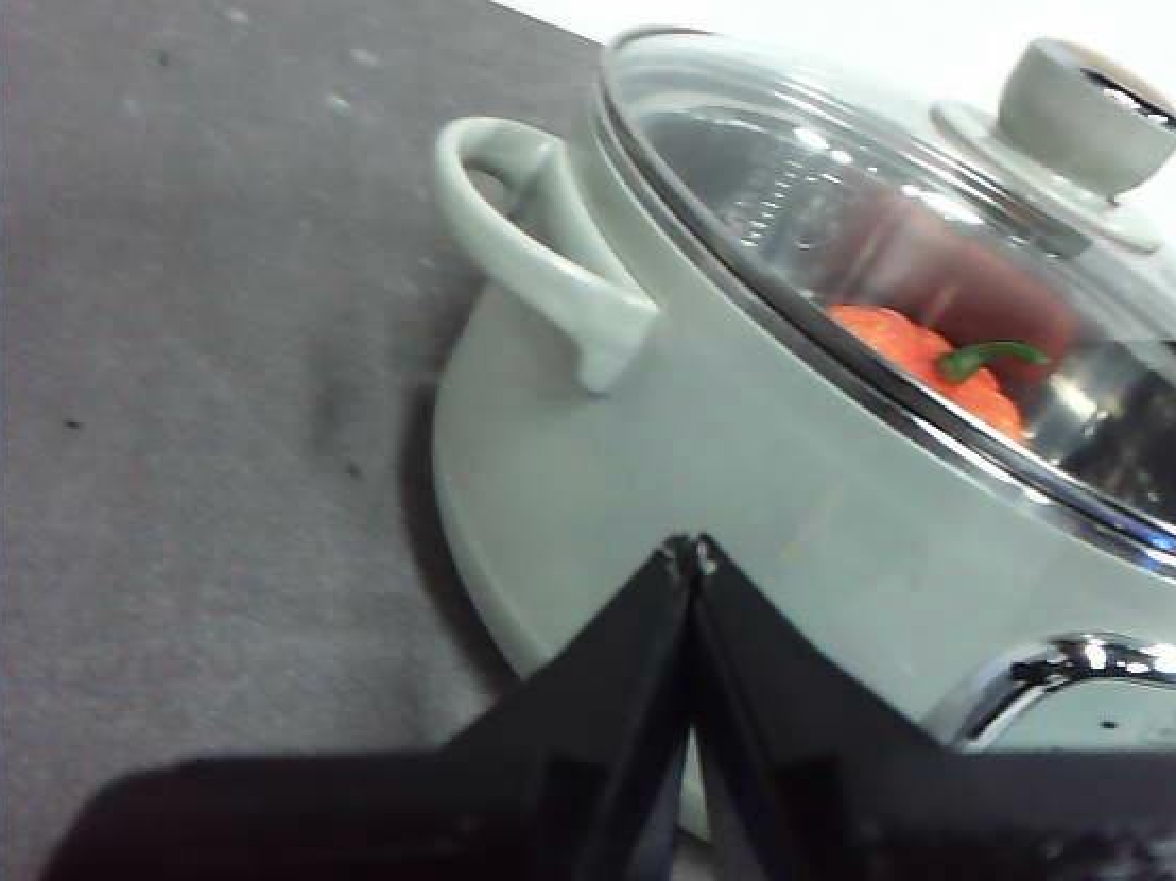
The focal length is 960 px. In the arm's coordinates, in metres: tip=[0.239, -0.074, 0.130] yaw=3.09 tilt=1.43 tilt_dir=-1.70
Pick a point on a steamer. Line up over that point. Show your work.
Steamer: pixel (693, 480)
Where the gripper would land: below the image
Gap right in the image ≈ 0.013 m
Gap up in the image ≈ 0.058 m
Image right, in the arm's axes = (cos(yaw), sin(yaw)) = (cos(3.09), sin(3.09)) = (-0.999, 0.052)
Image up, in the arm's axes = (-sin(yaw), cos(yaw)) = (-0.052, -0.999)
Move = gap right * image right + gap up * image up = 0.013 * (-0.999, 0.052) + 0.058 * (-0.052, -0.999) = (-0.016, -0.057) m
Target = tip + move = (0.239, -0.074) + (-0.016, -0.057) = (0.223, -0.131) m
Length of the move = sqrt((-0.016)^2 + (-0.057)^2) = 0.059 m
Lined up already (within 0.02 m)? 0.059 >= 0.02, so no
